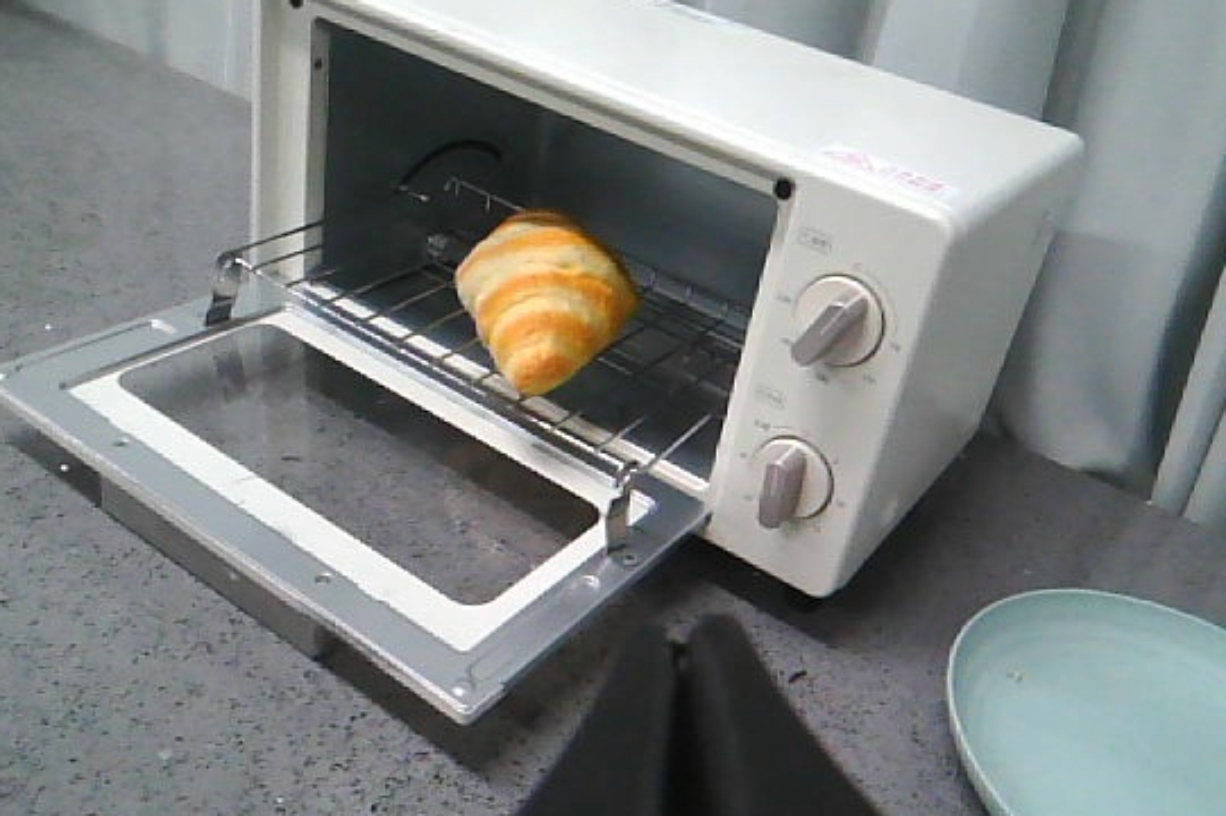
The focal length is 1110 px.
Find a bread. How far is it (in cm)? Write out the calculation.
Location: (547, 291)
Opposite edges: (485, 343), (600, 244)
Span in the image = √((600 − 485)² + (343 − 244)²) = 152 px
Real span ≈ 7.3 cm
Distance from the camera = focal length × real span / span in the image = 1110 × 7.3 / 152 = 53.3 cm
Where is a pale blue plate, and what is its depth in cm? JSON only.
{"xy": [1181, 778], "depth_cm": 46.3}
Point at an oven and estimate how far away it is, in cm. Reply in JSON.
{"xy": [828, 223], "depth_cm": 41.9}
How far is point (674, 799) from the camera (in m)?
0.09
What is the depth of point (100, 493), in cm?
47.6
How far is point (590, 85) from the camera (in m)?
0.46
